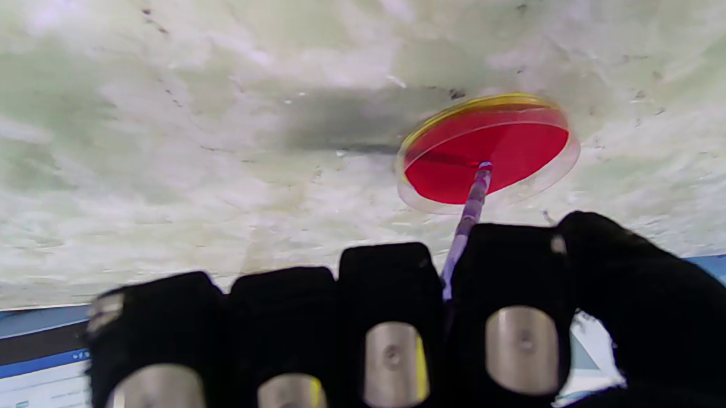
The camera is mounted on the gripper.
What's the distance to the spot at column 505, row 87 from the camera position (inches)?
5.6
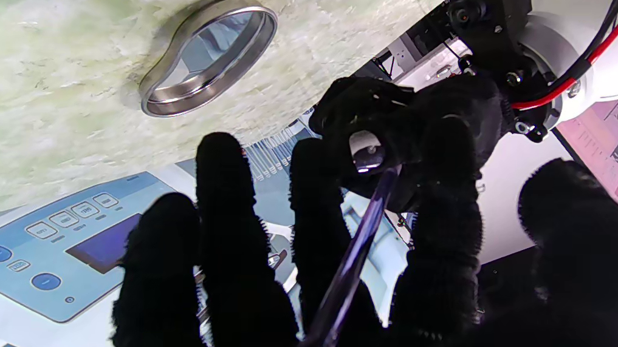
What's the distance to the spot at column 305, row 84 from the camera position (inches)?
29.3
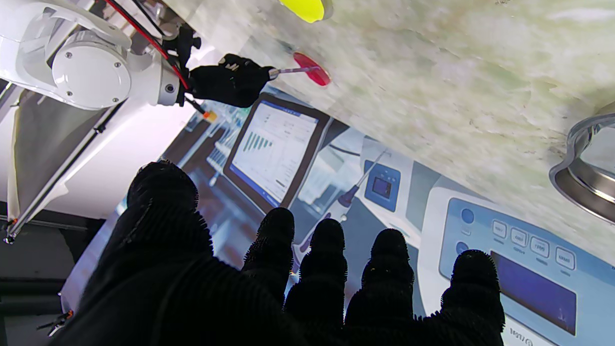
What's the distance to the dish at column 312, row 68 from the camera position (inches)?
18.4
